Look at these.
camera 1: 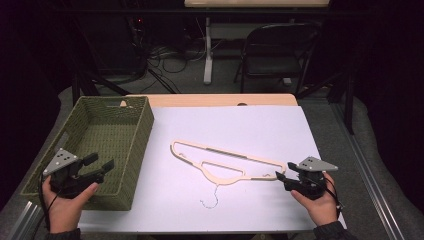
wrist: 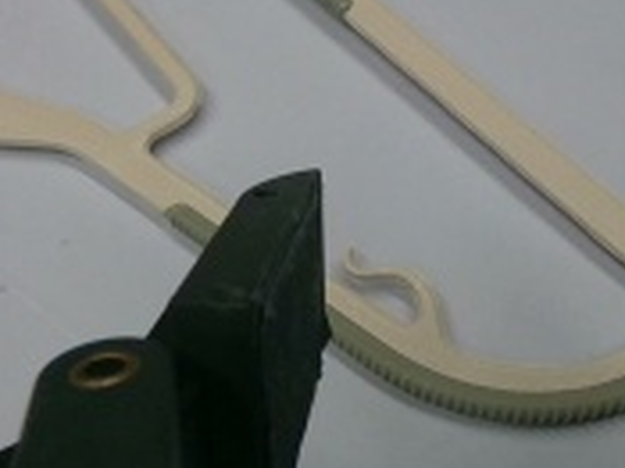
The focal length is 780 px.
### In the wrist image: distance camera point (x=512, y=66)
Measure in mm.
218 mm

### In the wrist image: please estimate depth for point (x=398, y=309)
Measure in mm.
180 mm

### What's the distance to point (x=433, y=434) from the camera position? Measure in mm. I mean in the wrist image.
162 mm

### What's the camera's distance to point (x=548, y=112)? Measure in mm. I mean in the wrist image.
206 mm

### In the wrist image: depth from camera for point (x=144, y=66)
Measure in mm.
232 mm

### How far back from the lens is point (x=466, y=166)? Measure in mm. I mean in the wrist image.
199 mm

